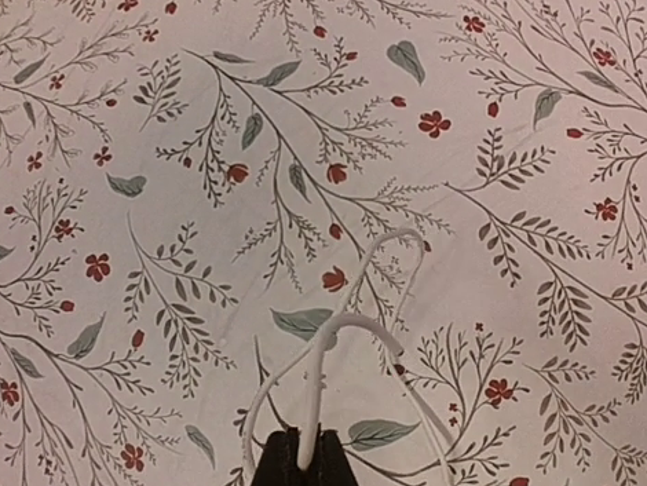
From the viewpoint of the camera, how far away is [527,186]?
0.759 ft

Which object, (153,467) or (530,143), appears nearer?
(153,467)

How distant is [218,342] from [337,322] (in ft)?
0.195

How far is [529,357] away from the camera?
20.9 cm

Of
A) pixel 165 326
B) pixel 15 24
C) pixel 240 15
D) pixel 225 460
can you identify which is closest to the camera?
pixel 225 460

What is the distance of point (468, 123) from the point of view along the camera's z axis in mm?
244

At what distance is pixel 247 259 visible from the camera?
0.764 feet

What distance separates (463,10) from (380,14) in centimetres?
5.4

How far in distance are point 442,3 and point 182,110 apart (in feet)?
0.584

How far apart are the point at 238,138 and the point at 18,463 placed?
9.02 inches

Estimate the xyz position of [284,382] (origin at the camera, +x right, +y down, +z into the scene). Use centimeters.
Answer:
(-1.8, 6.6, 21.5)

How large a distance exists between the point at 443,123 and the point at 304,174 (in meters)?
0.081

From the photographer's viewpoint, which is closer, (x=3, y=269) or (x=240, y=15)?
(x=3, y=269)

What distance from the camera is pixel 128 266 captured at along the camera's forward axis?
23.7 centimetres

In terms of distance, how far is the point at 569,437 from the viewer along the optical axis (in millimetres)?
196

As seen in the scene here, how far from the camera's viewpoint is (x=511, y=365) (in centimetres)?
20.8

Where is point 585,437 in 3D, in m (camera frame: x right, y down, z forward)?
(0.129, 0.097, 0.195)

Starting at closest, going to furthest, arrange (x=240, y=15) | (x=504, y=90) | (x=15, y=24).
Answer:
1. (x=504, y=90)
2. (x=240, y=15)
3. (x=15, y=24)

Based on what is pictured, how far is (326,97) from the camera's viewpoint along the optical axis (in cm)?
25.5

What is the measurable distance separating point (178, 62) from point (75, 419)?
0.725ft

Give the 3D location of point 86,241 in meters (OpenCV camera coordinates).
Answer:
(-0.134, 0.001, 0.243)

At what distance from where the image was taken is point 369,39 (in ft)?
0.866
